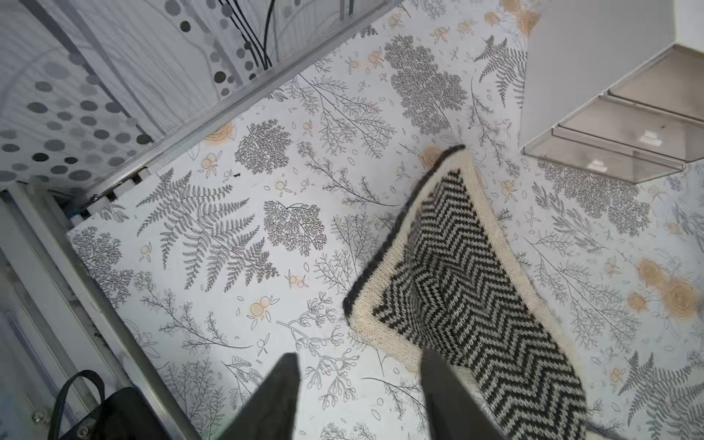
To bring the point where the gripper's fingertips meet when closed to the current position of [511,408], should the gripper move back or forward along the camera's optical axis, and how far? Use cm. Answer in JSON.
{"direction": "back", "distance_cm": 2.7}

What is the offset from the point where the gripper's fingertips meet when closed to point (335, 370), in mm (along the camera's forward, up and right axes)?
(147, -87, -19)

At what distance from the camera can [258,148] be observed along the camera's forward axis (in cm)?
27.5

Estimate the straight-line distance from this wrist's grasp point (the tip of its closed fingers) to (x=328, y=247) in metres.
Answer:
0.17

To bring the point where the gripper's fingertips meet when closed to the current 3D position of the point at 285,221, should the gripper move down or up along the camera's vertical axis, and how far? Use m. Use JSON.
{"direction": "up", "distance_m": 0.049}

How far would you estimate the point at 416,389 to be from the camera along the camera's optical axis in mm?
245

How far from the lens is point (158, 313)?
239 millimetres

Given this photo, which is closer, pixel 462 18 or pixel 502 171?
pixel 502 171

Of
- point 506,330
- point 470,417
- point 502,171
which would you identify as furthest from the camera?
point 502,171

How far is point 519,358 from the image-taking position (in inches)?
10.05

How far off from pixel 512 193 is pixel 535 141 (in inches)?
2.25

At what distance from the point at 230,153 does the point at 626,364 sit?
1.580 ft

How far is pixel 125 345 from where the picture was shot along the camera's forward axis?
0.23 m

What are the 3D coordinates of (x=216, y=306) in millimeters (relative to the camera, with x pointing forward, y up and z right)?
(244, -79, -137)

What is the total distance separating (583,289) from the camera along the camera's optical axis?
0.909ft

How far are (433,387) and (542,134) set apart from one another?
11.40 inches

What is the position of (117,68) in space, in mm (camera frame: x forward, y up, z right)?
(236, 136, -227)

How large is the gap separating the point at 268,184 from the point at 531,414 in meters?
0.26

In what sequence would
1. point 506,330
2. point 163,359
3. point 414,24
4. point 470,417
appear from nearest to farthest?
point 470,417 < point 163,359 < point 506,330 < point 414,24

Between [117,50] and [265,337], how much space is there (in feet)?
0.94

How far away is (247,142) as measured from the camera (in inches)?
10.85

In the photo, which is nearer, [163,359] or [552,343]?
[163,359]

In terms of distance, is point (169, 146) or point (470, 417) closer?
point (470, 417)

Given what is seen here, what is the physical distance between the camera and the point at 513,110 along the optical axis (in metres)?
0.31

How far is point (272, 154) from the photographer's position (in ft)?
0.90

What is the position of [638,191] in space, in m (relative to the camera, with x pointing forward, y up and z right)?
(0.306, 0.034, 0.352)

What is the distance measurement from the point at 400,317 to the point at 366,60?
28.6 cm
